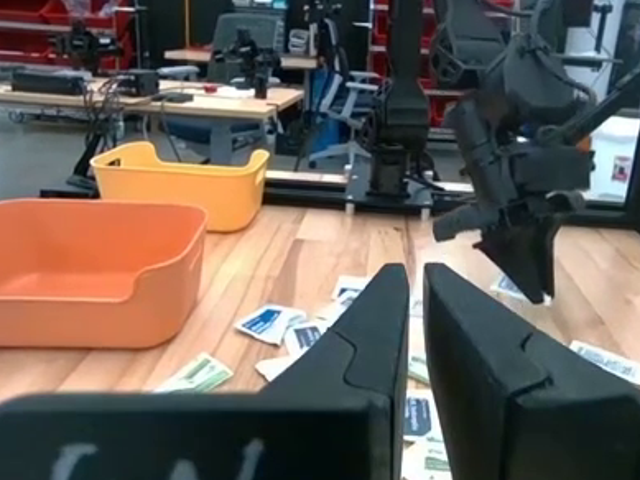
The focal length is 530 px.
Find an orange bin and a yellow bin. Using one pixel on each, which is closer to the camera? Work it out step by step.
Orange bin: at (48, 273), depth ~ 50.9 cm
Yellow bin: at (140, 178), depth ~ 62.6 cm
Depths: 50.9 < 62.6
Answer: orange bin
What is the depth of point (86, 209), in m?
0.51
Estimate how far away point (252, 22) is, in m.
2.75
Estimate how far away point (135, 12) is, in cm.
447.7
